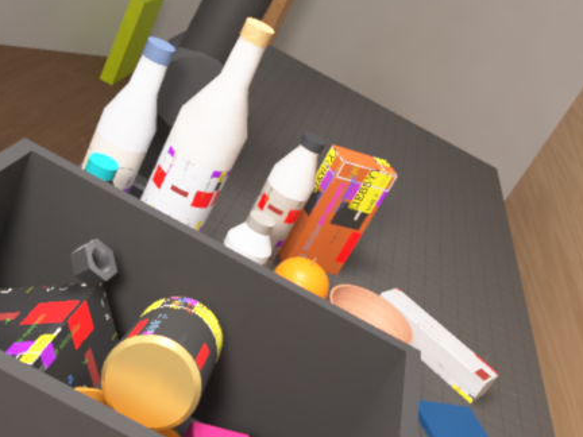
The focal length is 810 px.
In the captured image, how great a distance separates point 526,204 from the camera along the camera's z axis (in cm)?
190.5

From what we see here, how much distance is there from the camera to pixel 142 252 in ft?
2.244

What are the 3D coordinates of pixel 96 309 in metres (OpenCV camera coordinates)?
(-0.157, 0.073, 0.645)

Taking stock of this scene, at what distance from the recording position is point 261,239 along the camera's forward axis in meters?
0.905

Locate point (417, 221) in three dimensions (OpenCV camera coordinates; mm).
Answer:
(228, 7, 1469)

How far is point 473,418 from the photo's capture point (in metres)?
0.966

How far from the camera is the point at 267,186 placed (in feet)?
3.322

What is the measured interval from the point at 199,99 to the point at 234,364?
0.291 metres

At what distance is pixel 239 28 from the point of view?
0.953 meters

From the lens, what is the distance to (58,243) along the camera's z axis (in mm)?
694

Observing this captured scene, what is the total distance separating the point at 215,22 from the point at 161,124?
144 mm

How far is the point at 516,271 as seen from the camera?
1491 mm
